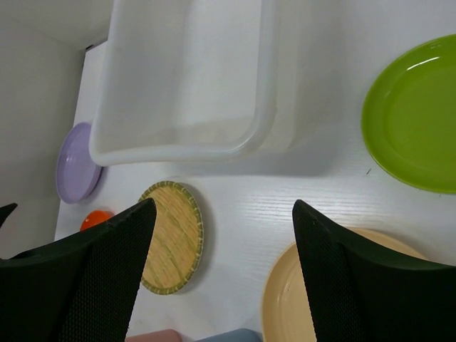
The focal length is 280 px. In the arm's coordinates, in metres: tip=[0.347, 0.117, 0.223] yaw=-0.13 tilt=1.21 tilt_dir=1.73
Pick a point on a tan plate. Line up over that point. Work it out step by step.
Tan plate: at (287, 318)
Where the gripper would land: (342, 221)
Error right in the image ≈ -0.071 m
Error up in the image ≈ -0.110 m
Image right, in the arm's axes = (cos(yaw), sin(yaw)) = (cos(-0.13), sin(-0.13)) = (0.992, -0.130)
Image up, in the arm's axes = (-sin(yaw), cos(yaw)) = (0.130, 0.992)
Move = error right * image right + error up * image up = -0.071 * (0.992, -0.130) + (-0.110) * (0.130, 0.992) = (-0.085, -0.100) m
Target = tip + move = (0.347, 0.117) + (-0.085, -0.100) = (0.262, 0.017) m
Distance to move = sqrt((-0.085)^2 + (-0.100)^2) = 0.131 m
Already lined up (within 0.02 m)? 0.131 >= 0.02, so no
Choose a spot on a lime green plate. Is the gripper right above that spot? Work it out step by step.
Lime green plate: at (409, 110)
Where the gripper would land: (342, 221)
Error right in the image ≈ 0.080 m
Error up in the image ≈ 0.107 m
Image right, in the arm's axes = (cos(yaw), sin(yaw)) = (cos(-0.13), sin(-0.13)) = (0.992, -0.130)
Image up, in the arm's axes = (-sin(yaw), cos(yaw)) = (0.130, 0.992)
Move = error right * image right + error up * image up = 0.080 * (0.992, -0.130) + 0.107 * (0.130, 0.992) = (0.093, 0.096) m
Target = tip + move = (0.347, 0.117) + (0.093, 0.096) = (0.440, 0.213) m
Distance to move = sqrt(0.093^2 + 0.096^2) = 0.134 m
Lined up (within 0.02 m)? 0.134 >= 0.02, so no
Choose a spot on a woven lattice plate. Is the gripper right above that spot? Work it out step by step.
Woven lattice plate: at (176, 245)
Where the gripper would land: (342, 221)
Error right in the image ≈ -0.257 m
Error up in the image ≈ -0.030 m
Image right, in the arm's axes = (cos(yaw), sin(yaw)) = (cos(-0.13), sin(-0.13)) = (0.992, -0.130)
Image up, in the arm's axes = (-sin(yaw), cos(yaw)) = (0.130, 0.992)
Move = error right * image right + error up * image up = -0.257 * (0.992, -0.130) + (-0.030) * (0.130, 0.992) = (-0.259, 0.004) m
Target = tip + move = (0.347, 0.117) + (-0.259, 0.004) = (0.088, 0.121) m
Distance to move = sqrt((-0.259)^2 + 0.004^2) = 0.259 m
Lined up (within 0.02 m)? 0.259 >= 0.02, so no
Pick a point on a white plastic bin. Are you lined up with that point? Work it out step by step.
White plastic bin: at (189, 76)
Where the gripper would land: (342, 221)
Error right in the image ≈ -0.240 m
Error up in the image ≈ 0.263 m
Image right, in the arm's axes = (cos(yaw), sin(yaw)) = (cos(-0.13), sin(-0.13)) = (0.992, -0.130)
Image up, in the arm's axes = (-sin(yaw), cos(yaw)) = (0.130, 0.992)
Move = error right * image right + error up * image up = -0.240 * (0.992, -0.130) + 0.263 * (0.130, 0.992) = (-0.204, 0.292) m
Target = tip + move = (0.347, 0.117) + (-0.204, 0.292) = (0.143, 0.409) m
Distance to move = sqrt((-0.204)^2 + 0.292^2) = 0.356 m
Lined up (within 0.02 m)? 0.356 >= 0.02, so no
